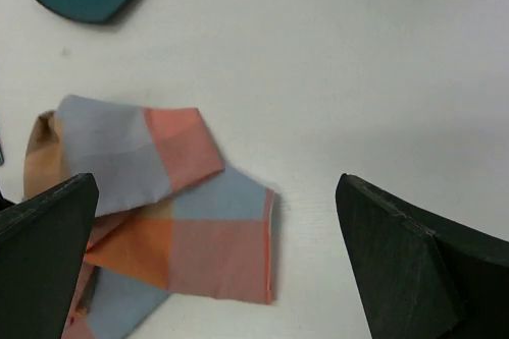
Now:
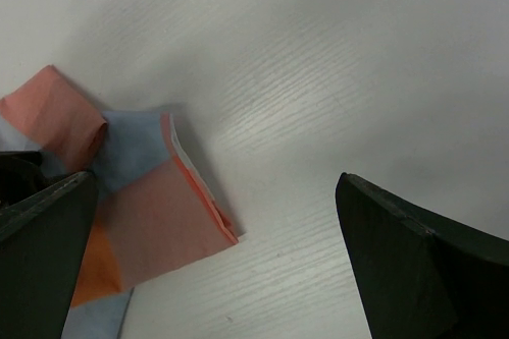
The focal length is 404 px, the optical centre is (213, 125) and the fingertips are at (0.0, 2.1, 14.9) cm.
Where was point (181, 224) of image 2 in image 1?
[238, 268]
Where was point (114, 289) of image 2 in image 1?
[163, 284]
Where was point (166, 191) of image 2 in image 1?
[242, 240]
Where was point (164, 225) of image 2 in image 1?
[226, 262]
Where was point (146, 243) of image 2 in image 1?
[204, 267]
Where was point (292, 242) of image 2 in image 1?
[315, 322]
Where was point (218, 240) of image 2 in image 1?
[258, 295]
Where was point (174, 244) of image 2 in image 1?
[225, 280]
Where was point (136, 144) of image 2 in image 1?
[238, 197]
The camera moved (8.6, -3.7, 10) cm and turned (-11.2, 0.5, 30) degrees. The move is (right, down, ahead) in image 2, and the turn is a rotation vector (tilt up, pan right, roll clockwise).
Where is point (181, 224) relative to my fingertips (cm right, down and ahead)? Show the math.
In image 1: (238, 268)
Lens distortion: small
With the camera's turn undone = (238, 268) rotated by (11.2, -0.5, -30) degrees = (279, 158)
Parallax in x = 279 - 181 = 98 px
Pixels from centre = 279 - 213 = 66 px
Depth = (focal length * move right - pixels from centre * move ahead) / parallax = (404 * 8.6 - 66 * 10) / 98 = (3474.4 - 660) / 98 = 2814.4 / 98 = 28.7 cm
Right of the camera = (x - centre x) * depth / focal length = (181 - 213) * 28.7 / 404 = -2.3 cm
Down from the camera = (y - centre y) * depth / focal length = (224 - 125) * 28.7 / 404 = 7.0 cm
From the fingertips = (right, down, depth) - fingertips = (-2.3, 7.0, 28.7) - (0.0, 2.1, 14.9) = (-2.3, 4.9, 13.8) cm
Is that point where the fingertips would close? no
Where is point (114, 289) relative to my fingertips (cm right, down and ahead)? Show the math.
In image 1: (163, 284)
Lens distortion: small
With the camera's turn undone = (163, 284) rotated by (11.2, -0.5, -30) degrees = (224, 206)
Parallax in x = 224 - 114 = 110 px
Pixels from centre = 224 - 213 = 11 px
Depth = (focal length * move right - pixels from centre * move ahead) / parallax = (404 * 8.6 - 11 * 10) / 110 = (3474.4 - 110) / 110 = 3364.4 / 110 = 30.6 cm
Right of the camera = (x - centre x) * depth / focal length = (114 - 213) * 30.6 / 404 = -7.5 cm
Down from the camera = (y - centre y) * depth / focal length = (289 - 125) * 30.6 / 404 = 12.4 cm
From the fingertips = (right, down, depth) - fingertips = (-7.5, 12.4, 30.6) - (0.0, 2.1, 14.9) = (-7.5, 10.3, 15.7) cm
Is that point where the fingertips would close? no
